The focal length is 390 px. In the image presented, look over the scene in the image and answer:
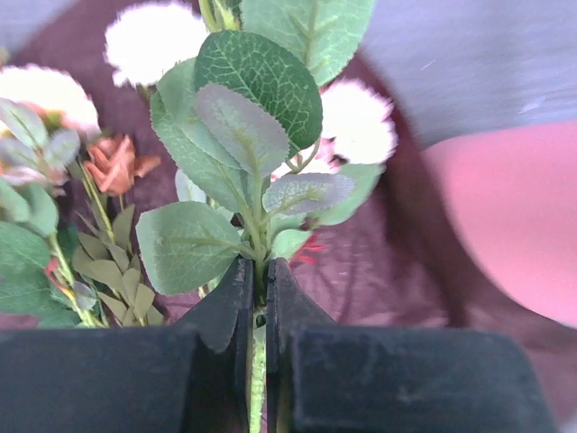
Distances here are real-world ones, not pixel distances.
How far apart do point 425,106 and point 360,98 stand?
89 mm

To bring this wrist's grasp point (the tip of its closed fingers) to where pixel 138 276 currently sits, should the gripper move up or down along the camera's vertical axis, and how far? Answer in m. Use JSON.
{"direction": "down", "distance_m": 0.025}

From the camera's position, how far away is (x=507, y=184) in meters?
0.219

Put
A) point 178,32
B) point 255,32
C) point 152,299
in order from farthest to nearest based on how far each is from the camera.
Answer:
point 152,299 > point 178,32 > point 255,32

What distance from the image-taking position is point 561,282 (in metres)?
0.187

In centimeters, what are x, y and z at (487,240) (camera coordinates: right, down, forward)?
(11.0, 1.3, 22.3)

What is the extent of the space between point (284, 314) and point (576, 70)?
0.400 m

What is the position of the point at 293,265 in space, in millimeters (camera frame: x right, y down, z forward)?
(4, 41, 325)

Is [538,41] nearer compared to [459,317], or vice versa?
[459,317]

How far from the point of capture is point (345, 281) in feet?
1.078

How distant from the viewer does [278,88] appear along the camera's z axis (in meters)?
0.109

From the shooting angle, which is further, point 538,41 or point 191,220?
point 538,41

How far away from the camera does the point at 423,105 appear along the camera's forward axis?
33.7 centimetres

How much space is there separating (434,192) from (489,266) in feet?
0.186

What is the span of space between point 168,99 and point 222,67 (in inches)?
0.81

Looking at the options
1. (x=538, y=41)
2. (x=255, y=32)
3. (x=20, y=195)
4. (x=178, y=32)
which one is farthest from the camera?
(x=538, y=41)

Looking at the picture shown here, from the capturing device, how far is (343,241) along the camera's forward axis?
1.084ft

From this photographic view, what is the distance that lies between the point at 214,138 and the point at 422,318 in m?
0.257

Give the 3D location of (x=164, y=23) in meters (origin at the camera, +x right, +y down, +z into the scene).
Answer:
(-0.084, -0.131, 0.258)

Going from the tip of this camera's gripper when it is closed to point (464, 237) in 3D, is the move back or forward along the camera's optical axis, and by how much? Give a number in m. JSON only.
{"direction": "forward", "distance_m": 0.089}

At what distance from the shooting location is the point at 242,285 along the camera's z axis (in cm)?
11.0

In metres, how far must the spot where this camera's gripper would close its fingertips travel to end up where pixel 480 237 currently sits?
0.144

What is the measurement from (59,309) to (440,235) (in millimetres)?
276

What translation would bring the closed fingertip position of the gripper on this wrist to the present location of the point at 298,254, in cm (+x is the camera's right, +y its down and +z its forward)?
(2.0, 1.3, 17.4)

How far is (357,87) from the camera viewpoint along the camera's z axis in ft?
0.927

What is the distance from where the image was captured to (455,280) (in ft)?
0.831

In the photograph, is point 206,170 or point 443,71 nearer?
point 206,170
